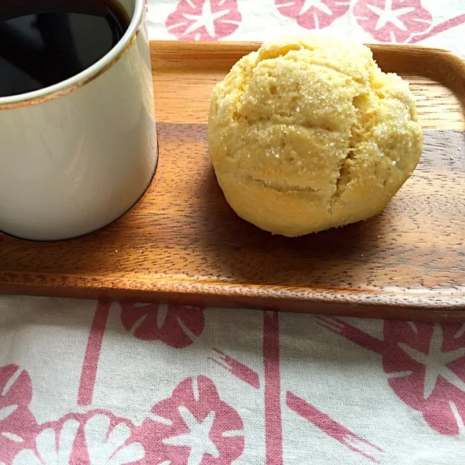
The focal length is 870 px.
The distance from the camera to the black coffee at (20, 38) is thirty centimetres.
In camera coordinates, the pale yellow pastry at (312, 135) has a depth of twenty-eight centimetres.
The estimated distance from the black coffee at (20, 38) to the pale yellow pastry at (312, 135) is eleven centimetres.
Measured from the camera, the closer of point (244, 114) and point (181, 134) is point (244, 114).
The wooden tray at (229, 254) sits thirty centimetres from the camera.
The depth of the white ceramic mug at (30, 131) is twenty-seven centimetres.
